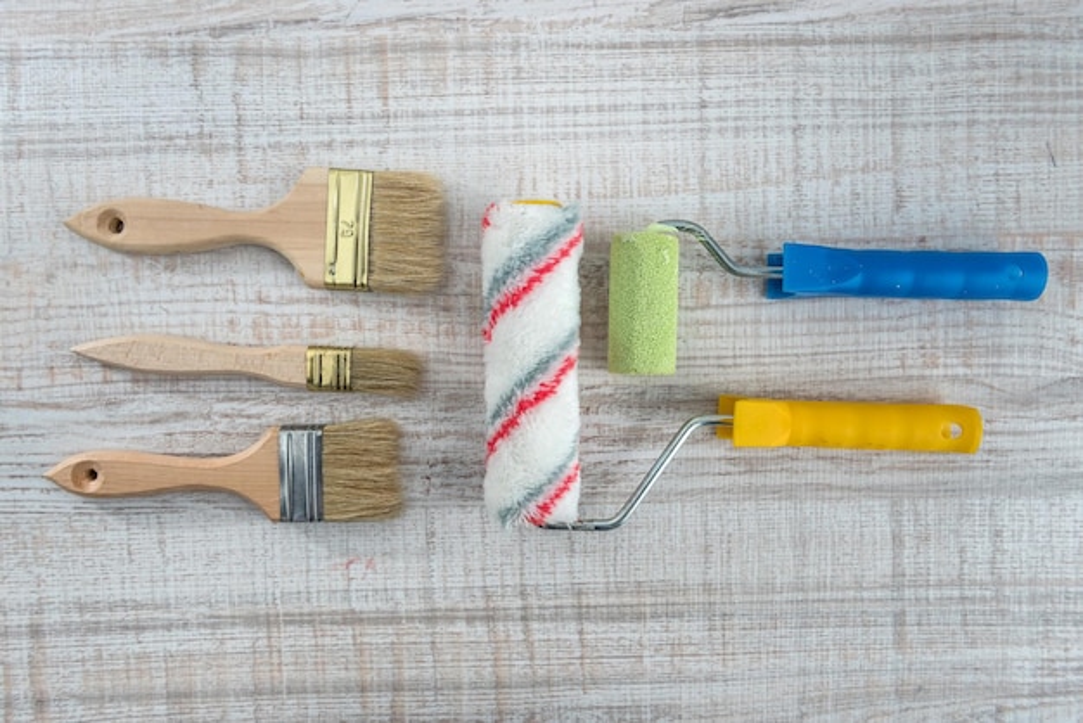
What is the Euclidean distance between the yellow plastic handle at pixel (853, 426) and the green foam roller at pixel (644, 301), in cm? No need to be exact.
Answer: approximately 14 cm
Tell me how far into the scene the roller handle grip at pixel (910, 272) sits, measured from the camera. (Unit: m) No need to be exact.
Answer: approximately 0.85 m
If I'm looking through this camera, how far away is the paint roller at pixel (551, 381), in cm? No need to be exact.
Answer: approximately 83 cm
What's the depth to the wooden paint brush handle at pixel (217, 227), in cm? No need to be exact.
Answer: approximately 86 cm
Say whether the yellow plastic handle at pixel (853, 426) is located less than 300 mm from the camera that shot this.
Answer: no
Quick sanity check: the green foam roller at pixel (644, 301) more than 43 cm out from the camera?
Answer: yes
